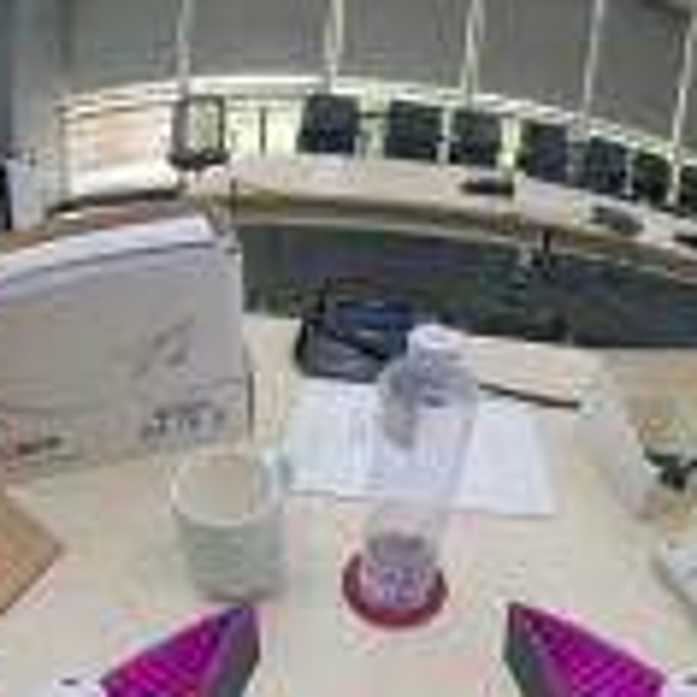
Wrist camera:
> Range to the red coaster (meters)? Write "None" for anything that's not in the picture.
From the viewpoint of this photo, the red coaster is 0.38 meters away.
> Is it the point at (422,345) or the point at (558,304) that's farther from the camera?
Of the point at (422,345) and the point at (558,304), the more distant from the viewpoint is the point at (558,304).
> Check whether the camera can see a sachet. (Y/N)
N
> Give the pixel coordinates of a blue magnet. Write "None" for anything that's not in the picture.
None
